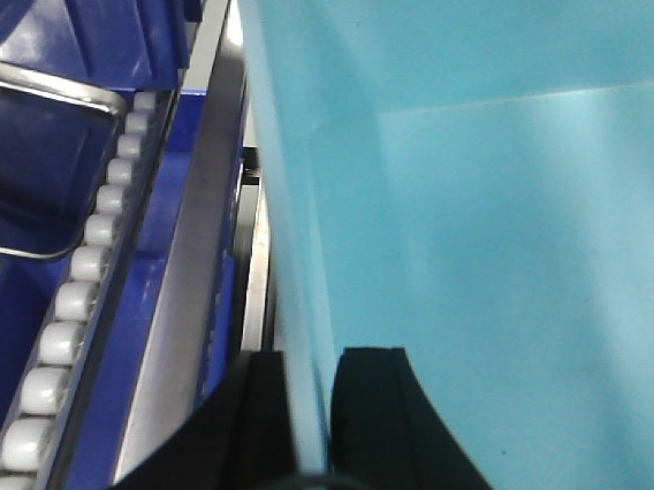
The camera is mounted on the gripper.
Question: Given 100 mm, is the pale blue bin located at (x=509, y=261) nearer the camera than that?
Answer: no

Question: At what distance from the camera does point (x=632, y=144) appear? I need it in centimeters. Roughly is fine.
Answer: Looks like 22 cm.

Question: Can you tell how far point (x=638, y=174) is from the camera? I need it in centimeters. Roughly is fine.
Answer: Point (x=638, y=174) sits about 21 cm away.

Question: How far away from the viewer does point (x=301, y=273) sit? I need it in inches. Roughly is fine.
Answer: It's 8 in away.

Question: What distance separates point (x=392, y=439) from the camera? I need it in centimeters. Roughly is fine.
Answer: Point (x=392, y=439) sits about 8 cm away.

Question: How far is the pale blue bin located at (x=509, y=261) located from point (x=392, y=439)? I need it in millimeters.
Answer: That's roughly 134 mm.

